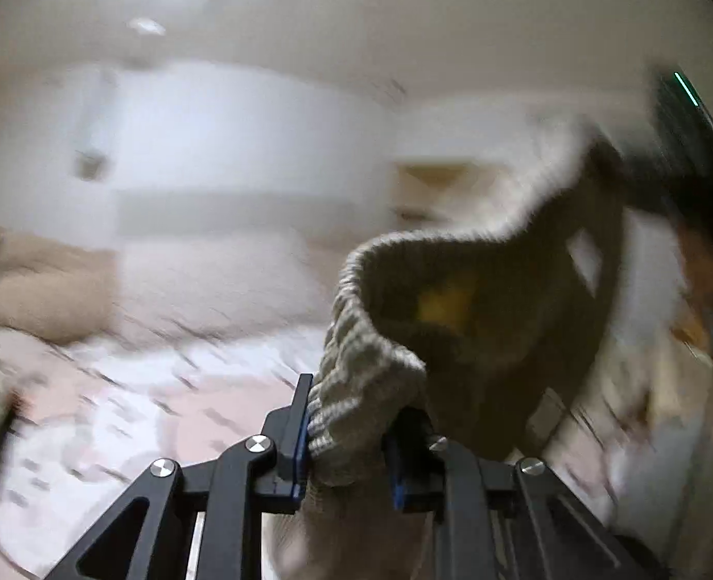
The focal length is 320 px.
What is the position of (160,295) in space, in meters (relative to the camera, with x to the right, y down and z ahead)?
(-0.535, 0.011, 0.755)

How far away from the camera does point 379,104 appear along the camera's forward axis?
1.580 meters

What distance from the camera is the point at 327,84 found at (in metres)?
1.362

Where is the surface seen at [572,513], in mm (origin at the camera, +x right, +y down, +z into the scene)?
(50, 49, 46)

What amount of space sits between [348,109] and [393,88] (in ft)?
0.880

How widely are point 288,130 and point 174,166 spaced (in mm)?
547

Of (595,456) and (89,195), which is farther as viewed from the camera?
(89,195)

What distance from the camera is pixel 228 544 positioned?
43mm

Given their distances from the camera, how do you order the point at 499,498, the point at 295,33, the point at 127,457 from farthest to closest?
the point at 295,33 > the point at 127,457 > the point at 499,498

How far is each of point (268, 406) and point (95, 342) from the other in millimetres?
560

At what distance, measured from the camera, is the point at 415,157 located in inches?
63.88

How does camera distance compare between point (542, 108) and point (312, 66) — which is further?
point (312, 66)

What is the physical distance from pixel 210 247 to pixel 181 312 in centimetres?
25.8

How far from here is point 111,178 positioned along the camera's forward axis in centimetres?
91.3

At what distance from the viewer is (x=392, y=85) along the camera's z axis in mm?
1389

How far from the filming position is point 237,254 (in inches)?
37.95

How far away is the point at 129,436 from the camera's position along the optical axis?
395 mm

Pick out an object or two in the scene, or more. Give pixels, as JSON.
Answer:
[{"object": "beige ribbed knit garment", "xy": [373, 340]}]
